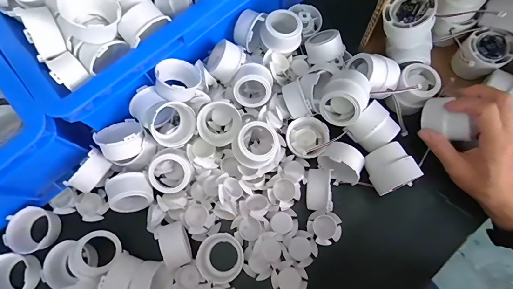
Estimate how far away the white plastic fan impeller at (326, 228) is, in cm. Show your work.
Edges: (306, 228), (341, 228)
True size ≈ 4.3 cm
Apparent size = 341 - 306 = 35 px
Focal length ≈ 290 px
Distance = focal length * true size / apparent size = 290 * 4.3 / 35 = 35.6 cm
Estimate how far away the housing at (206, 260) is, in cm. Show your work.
Edges: (219, 233), (219, 284)
True size ≈ 6.2 cm
Apparent size = 284 - 233 = 51 px
Distance = focal length * true size / apparent size = 290 * 6.2 / 51 = 35.3 cm
